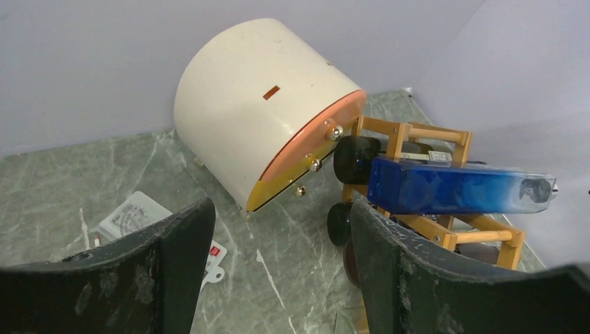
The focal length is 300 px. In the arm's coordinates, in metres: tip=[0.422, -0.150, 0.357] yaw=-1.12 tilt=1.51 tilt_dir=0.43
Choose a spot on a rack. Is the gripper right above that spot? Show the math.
Rack: pixel (424, 132)
Where the gripper would land: (214, 318)
Offset right in the image ≈ 0.230 m
Offset up in the image ≈ 0.212 m
Image right, in the arm's axes = (cos(yaw), sin(yaw)) = (cos(-1.12), sin(-1.12)) = (0.436, -0.900)
Image up, in the arm's axes = (-sin(yaw), cos(yaw)) = (0.900, 0.436)
Move = offset right × image right + offset up × image up = 0.230 × (0.436, -0.900) + 0.212 × (0.900, 0.436) = (0.291, -0.115) m
Goal = tip + move = (0.422, -0.150) + (0.291, -0.115) = (0.713, -0.265) m
Distance to move = √(0.291² + (-0.115)²) = 0.313 m
Lined up (within 0.02 m)? 0.313 ≥ 0.02, so no
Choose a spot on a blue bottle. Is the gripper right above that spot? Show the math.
Blue bottle: pixel (452, 187)
Where the gripper would land: (214, 318)
Offset right in the image ≈ 0.241 m
Offset up in the image ≈ 0.122 m
Image right, in the arm's axes = (cos(yaw), sin(yaw)) = (cos(-1.12), sin(-1.12)) = (0.436, -0.900)
Image up, in the arm's axes = (-sin(yaw), cos(yaw)) = (0.900, 0.436)
Move = offset right × image right + offset up × image up = 0.241 × (0.436, -0.900) + 0.122 × (0.900, 0.436) = (0.215, -0.164) m
Goal = tip + move = (0.422, -0.150) + (0.215, -0.164) = (0.637, -0.314) m
Distance to move = √(0.215² + (-0.164)²) = 0.270 m
Lined up (within 0.02 m)? 0.270 ≥ 0.02, so no
